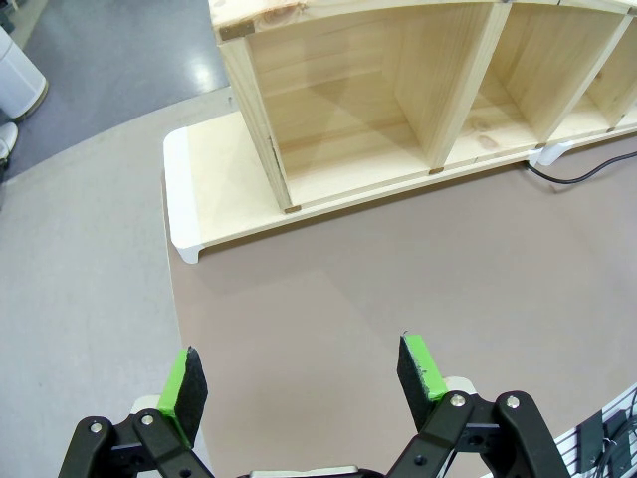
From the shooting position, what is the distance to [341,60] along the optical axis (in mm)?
456

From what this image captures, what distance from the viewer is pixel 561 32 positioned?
31.4 centimetres

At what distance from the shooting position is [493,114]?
463 mm

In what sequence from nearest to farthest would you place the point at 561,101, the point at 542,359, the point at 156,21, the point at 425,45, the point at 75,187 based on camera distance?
the point at 425,45 → the point at 561,101 → the point at 542,359 → the point at 75,187 → the point at 156,21

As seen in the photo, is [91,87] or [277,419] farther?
[91,87]

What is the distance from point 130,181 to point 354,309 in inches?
58.51

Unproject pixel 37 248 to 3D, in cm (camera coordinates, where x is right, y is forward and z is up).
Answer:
(-145.8, 147.6, -2.2)

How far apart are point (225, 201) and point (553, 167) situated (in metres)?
0.52

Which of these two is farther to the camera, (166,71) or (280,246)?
(166,71)

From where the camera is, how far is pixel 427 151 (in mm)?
434

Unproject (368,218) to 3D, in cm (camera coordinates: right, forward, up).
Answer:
(7.0, 49.8, 3.6)

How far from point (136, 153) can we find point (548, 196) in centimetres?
172.4

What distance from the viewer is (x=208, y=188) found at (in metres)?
0.47

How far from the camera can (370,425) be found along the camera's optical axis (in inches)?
16.22

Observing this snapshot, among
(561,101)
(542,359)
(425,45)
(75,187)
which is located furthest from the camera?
(75,187)

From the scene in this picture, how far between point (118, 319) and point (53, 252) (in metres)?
0.58

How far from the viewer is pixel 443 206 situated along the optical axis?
0.50 metres

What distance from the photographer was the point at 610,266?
0.45 metres

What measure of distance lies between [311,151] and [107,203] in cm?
145.4

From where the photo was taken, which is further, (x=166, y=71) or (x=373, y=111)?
(x=166, y=71)

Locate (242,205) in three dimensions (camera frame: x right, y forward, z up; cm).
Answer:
(-9.8, 45.8, 5.0)

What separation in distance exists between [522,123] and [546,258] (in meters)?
0.20

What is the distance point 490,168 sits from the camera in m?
0.51
